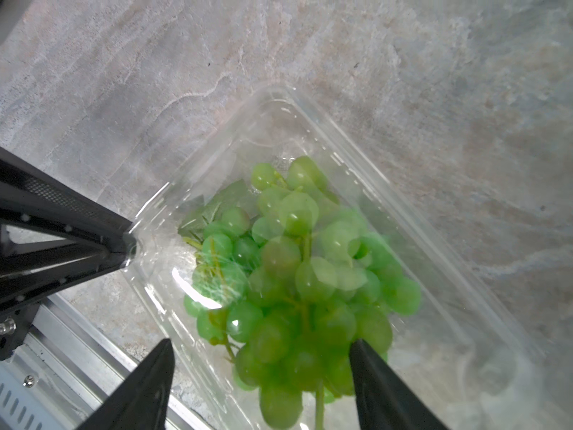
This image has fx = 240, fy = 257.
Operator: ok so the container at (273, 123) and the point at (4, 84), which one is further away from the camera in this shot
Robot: the point at (4, 84)
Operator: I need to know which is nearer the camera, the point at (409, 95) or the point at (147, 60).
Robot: The point at (409, 95) sits closer.
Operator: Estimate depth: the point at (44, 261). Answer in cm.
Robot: I'd estimate 10.6 centimetres.
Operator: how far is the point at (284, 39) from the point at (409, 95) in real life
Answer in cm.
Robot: Just about 10.1 centimetres.
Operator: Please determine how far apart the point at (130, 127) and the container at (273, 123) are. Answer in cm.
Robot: Best guess: 12.8 centimetres.
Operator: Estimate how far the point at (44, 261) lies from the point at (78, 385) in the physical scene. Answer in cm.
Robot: Best guess: 17.2 centimetres.
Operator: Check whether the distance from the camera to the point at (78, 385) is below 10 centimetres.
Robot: no
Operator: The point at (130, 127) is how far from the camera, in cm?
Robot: Looks like 20.3 centimetres.
